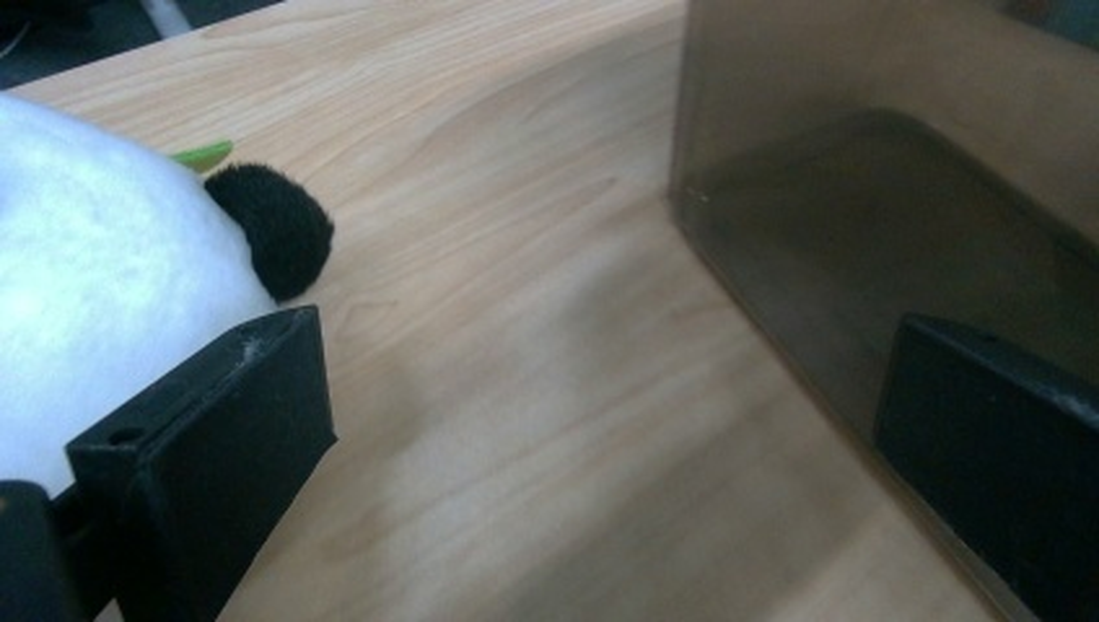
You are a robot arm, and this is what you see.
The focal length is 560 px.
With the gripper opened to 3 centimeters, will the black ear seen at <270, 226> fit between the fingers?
Yes
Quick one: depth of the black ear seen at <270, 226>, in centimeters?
11.5 centimeters.
